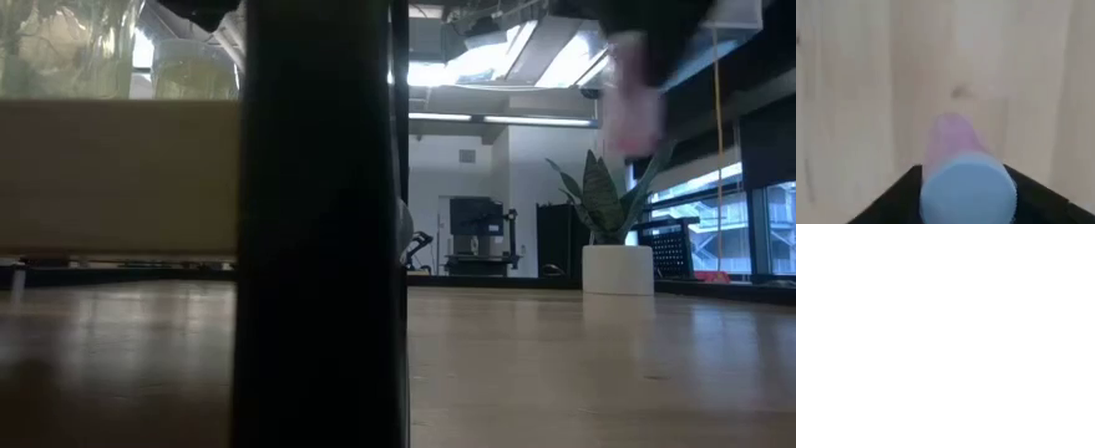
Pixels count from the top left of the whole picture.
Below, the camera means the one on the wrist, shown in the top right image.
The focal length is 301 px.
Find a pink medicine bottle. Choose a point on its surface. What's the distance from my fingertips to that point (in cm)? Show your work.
Where the fingertips would meet: at (957, 182), depth ≈ 10.9 cm
Pink medicine bottle: at (958, 165), depth ≈ 8.0 cm
Forward = object depth − fingertip depth = 8.0 − 10.9 = -2.9 cm
Right of the fingertips ≈ -0.2 cm
Down from the fingertips ≈ -0.9 cm
Distance = √(forward² + right² + down²) = √((-2.9)² + (-0.2)² + (-0.9)²) = 3.0 cm
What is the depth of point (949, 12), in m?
0.221
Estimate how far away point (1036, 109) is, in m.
0.256
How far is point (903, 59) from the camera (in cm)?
22.5
